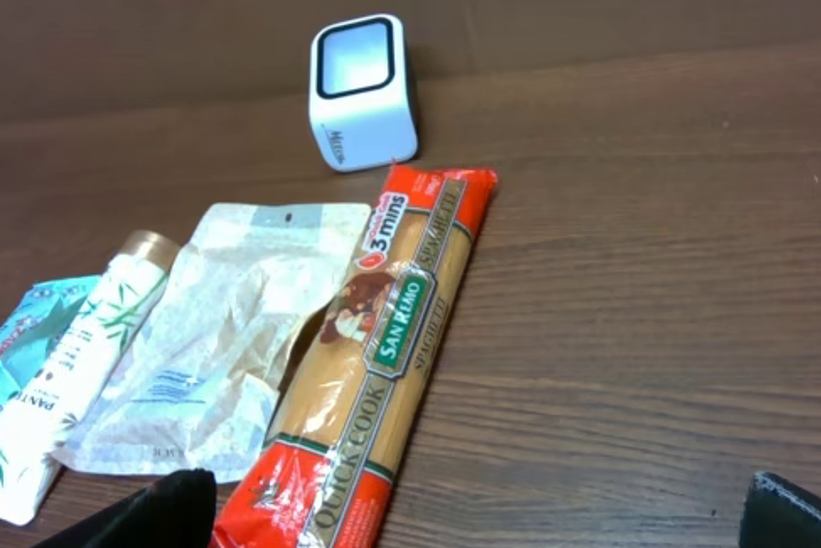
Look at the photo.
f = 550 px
### Seen from the camera, does reaching the long packet at (297, 525) from its left put the hand between the teal packet at (4, 365) and the long packet at (297, 525)?
yes

### Suppose the planner flips the frame vertically. Which side, left or right, holds the teal packet at (4, 365)?
left

### Suppose the image is rotated 180 degrees. Which of the long packet at (297, 525) or the teal packet at (4, 365) would end up nearer the top edge?
the long packet

